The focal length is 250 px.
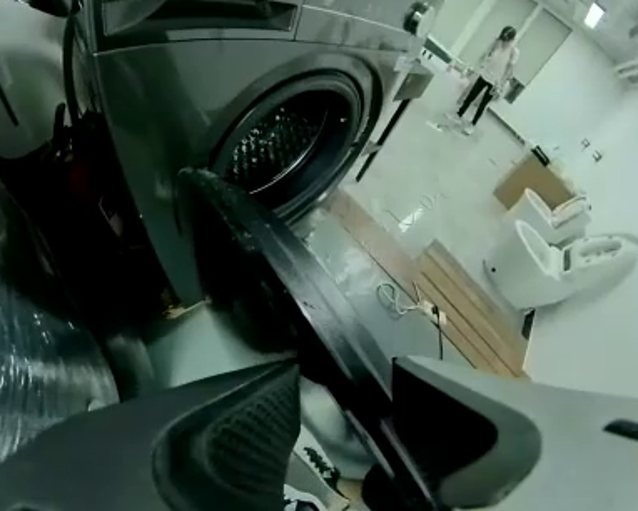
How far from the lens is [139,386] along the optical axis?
480 millimetres

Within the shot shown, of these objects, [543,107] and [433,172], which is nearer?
[433,172]

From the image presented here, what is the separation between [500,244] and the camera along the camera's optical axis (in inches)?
63.51

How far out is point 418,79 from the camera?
914 millimetres

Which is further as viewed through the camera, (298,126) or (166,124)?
(298,126)

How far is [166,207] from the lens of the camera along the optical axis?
33.1cm

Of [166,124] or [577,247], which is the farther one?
[577,247]

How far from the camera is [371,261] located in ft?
3.40

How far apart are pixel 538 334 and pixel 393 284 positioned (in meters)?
1.32

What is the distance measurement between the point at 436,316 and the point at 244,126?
40.27 inches

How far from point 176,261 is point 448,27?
6341 millimetres

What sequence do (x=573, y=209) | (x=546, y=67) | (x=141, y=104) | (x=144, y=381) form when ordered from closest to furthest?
1. (x=141, y=104)
2. (x=144, y=381)
3. (x=573, y=209)
4. (x=546, y=67)

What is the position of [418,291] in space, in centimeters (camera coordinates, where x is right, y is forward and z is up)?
(44.3, 107.3, -16.6)

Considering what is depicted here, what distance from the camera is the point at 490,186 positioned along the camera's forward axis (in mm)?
2444

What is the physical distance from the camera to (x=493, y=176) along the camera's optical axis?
2.63 meters

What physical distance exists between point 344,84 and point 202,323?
72.4cm

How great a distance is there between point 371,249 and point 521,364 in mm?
1200

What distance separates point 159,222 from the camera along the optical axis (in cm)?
34.6

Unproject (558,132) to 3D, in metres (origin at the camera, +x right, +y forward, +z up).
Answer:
(4.769, 3.416, 2.421)

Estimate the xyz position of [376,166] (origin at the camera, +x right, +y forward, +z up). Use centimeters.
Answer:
(44.0, 183.6, 69.2)

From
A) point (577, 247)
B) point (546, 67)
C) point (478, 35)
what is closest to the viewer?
point (577, 247)

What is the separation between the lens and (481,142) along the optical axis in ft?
10.12

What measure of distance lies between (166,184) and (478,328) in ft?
4.81
